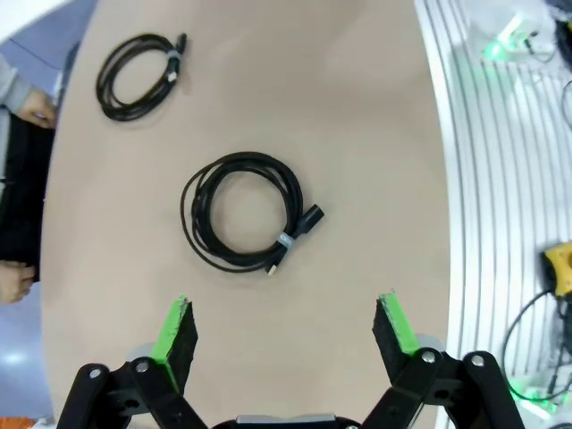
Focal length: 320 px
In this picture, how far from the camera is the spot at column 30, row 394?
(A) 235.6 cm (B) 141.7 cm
B

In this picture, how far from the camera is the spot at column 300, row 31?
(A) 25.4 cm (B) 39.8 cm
B

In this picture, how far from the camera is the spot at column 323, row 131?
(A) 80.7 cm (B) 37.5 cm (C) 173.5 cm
B

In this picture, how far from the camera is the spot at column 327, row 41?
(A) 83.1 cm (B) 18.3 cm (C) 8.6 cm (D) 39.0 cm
D

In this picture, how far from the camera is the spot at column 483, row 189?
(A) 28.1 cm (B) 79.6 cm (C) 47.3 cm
C

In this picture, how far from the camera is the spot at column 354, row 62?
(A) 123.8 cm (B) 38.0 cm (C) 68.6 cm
B

